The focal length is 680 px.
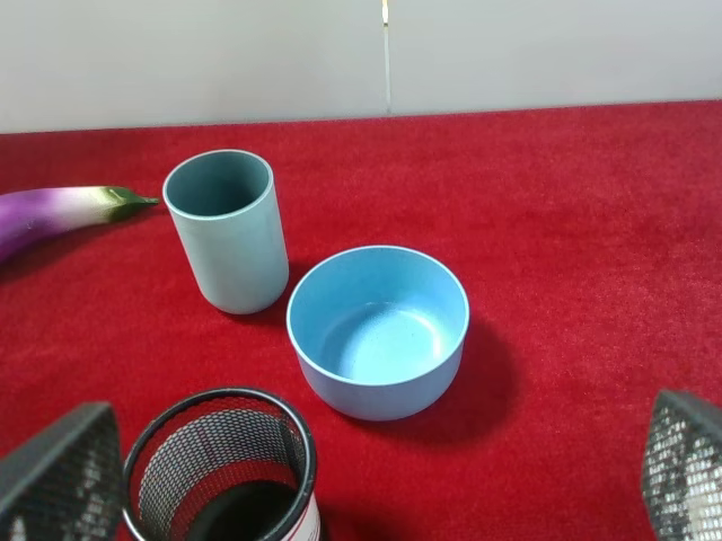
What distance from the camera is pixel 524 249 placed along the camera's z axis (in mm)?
520

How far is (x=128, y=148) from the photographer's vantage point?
2.108 ft

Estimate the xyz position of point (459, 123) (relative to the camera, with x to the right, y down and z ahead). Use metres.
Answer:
(0.095, -0.142, 0.637)

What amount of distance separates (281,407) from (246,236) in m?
0.14

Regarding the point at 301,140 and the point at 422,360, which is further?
the point at 301,140

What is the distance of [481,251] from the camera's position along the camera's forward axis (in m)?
0.52

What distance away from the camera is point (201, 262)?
17.72 inches

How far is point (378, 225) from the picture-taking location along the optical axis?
54.9 cm

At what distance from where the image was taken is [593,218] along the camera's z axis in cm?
54.0

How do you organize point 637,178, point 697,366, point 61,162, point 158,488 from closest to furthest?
point 158,488
point 697,366
point 637,178
point 61,162

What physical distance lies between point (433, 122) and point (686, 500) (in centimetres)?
56.9

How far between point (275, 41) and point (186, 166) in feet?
0.71

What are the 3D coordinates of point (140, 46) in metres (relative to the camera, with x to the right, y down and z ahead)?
(-0.193, -0.202, 0.608)

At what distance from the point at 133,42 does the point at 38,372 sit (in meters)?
0.31

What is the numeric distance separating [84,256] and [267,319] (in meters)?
0.17

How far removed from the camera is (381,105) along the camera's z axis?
65.3 centimetres

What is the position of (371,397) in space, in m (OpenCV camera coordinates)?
(0.008, 0.072, 0.400)

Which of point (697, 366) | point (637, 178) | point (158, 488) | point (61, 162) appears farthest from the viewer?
point (61, 162)

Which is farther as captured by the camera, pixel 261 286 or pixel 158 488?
pixel 261 286

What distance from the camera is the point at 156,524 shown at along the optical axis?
0.33 meters

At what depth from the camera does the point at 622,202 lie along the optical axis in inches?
21.65

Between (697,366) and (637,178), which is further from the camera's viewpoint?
(637,178)
